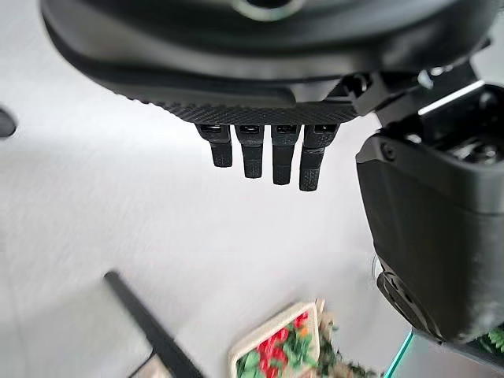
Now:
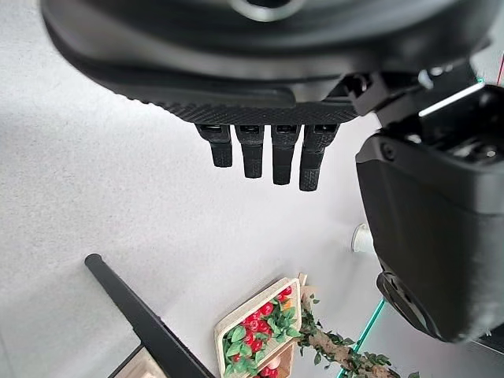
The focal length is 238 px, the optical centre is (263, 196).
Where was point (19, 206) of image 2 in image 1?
[49, 224]
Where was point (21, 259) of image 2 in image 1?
[47, 273]
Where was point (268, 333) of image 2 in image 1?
[284, 360]
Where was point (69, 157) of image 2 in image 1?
[96, 180]
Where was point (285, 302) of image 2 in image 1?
[301, 329]
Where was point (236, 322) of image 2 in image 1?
[250, 347]
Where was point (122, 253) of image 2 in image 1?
[139, 271]
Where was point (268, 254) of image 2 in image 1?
[282, 276]
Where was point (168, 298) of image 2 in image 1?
[181, 318]
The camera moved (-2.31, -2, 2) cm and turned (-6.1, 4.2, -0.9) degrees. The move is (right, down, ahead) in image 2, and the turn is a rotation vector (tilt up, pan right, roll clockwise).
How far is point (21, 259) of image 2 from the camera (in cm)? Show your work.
Match in image 1: (47, 273)
Lens distortion: small
Without the rotation = (47, 273) rotated by (6.1, -4.2, 0.9) degrees = (19, 247)
Disparity in y = 247 - 259 = -12 px
Pixels from centre = 247 - 196 = 51 px
Depth = (focal length × move down - pixels from centre × move ahead) / disparity = (238 × (-2) - 51 × 2) / (-12) = (-476 - 102) / (-12) = -578 / (-12) = 48.2 cm
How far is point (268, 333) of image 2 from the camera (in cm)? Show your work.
Match in image 1: (284, 360)
Lens distortion: small
Without the rotation = (284, 360) rotated by (6.1, -4.2, 0.9) degrees = (263, 325)
Disparity in y = 325 - 333 = -8 px, too small to triangulate
Depth by eye ≈ 104.2 cm
